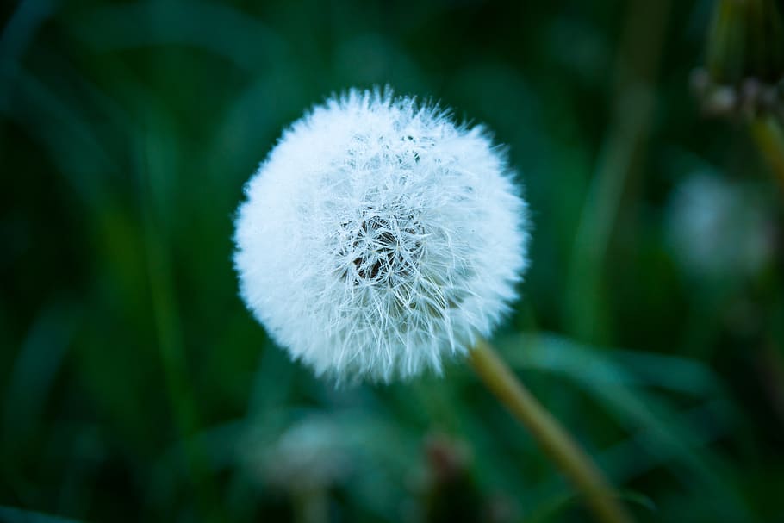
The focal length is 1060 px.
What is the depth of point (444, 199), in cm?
16.0
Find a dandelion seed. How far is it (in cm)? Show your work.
Position in the image: (379, 237)
Endpoints: (247, 304), (511, 172)
Size in the image = √((511 - 247)² + (304 - 172)²) = 295 px
Physical size ≈ 4.5 cm
Depth = focal length × physical size / size in the image = 1060 × 4.5 / 295 = 16.2 cm
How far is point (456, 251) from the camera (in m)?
0.16
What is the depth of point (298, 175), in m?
0.16
